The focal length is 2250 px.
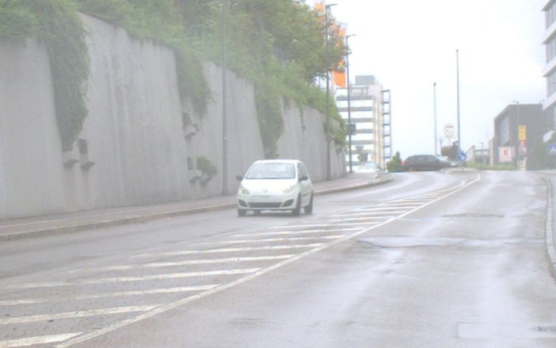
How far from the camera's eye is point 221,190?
7268 cm

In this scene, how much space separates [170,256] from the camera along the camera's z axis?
114 feet

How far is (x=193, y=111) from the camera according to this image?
6998 cm

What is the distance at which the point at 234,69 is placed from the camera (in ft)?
252

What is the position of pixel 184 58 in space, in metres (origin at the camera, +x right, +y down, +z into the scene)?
(-2.89, -3.55, 69.71)

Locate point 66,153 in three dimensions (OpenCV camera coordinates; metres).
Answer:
(-5.28, -0.52, 56.10)

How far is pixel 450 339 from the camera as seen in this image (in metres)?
19.8

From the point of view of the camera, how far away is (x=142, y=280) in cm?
2925

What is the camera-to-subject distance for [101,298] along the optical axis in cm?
2544

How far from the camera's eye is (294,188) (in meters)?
58.7

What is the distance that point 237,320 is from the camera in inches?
876
